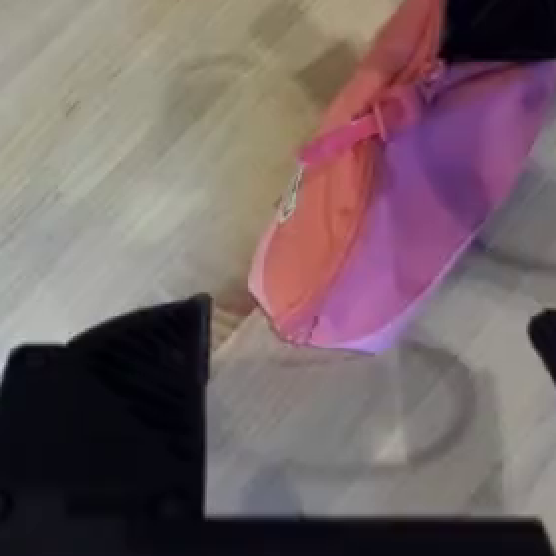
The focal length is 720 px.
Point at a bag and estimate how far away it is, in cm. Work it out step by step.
Location: (412, 159)
Edges: (288, 338), (479, 62)
Apparent size = sqrt((479 - 288)^2 + (338 - 62)^2) = 336 px
Physical size ≈ 14.8 cm
Distance = focal length * physical size / apparent size = 720 * 14.8 / 336 = 31.7 cm
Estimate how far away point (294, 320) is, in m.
0.32
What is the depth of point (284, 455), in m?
0.35
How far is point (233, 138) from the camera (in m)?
0.39
